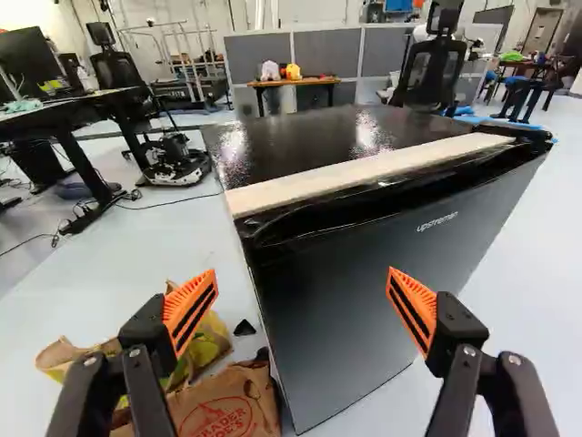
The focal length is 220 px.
> Which is nearest the camera out of the spot at pixel 189,399 and the spot at pixel 297,105?
spot at pixel 189,399
> What's the straight distance from the spot at pixel 297,105 over to the spot at pixel 189,399, in meters?
3.08
> What depth would a depth sensor at the camera report for the spot at pixel 263,63, in meters?
2.22
> Find which of the spot at pixel 537,360 and the spot at pixel 226,116 lies farther from the camera.
spot at pixel 226,116
> What's the depth to the spot at pixel 131,179, in meters?
2.15
> The spot at pixel 493,395 is how far from the camera, in meters?
0.10
> Tell me the distance between the spot at pixel 263,63 and the spot at pixel 493,395. (in meters)
2.79
